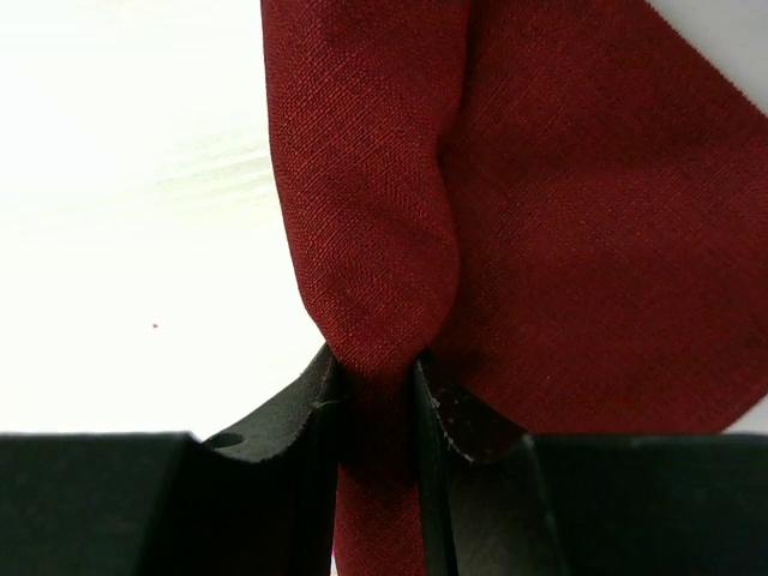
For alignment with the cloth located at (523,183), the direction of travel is right.
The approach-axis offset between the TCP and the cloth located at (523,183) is 3 centimeters.
